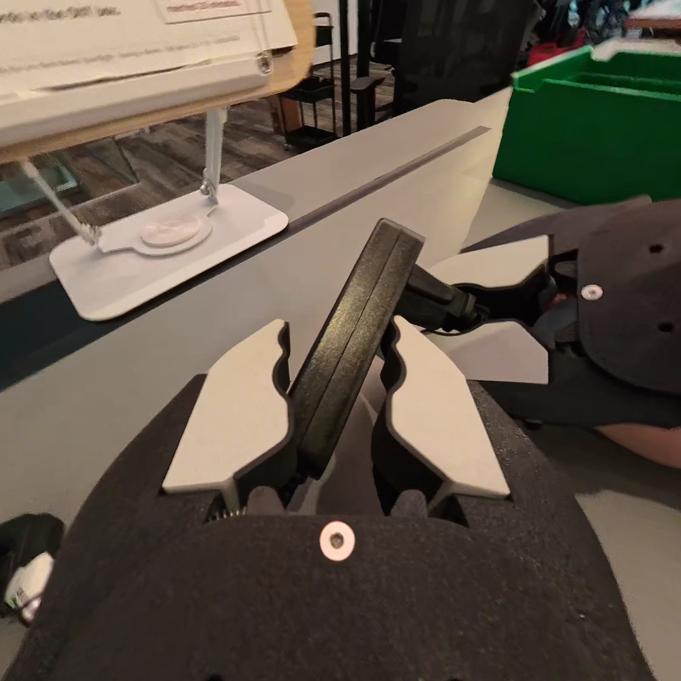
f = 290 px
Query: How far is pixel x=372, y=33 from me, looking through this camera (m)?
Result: 2.133
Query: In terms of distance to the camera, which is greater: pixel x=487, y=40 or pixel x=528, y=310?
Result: pixel x=487, y=40
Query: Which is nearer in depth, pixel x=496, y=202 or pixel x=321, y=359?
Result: pixel x=321, y=359
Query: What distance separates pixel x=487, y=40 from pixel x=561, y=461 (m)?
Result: 1.590
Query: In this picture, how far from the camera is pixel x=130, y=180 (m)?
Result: 2.184
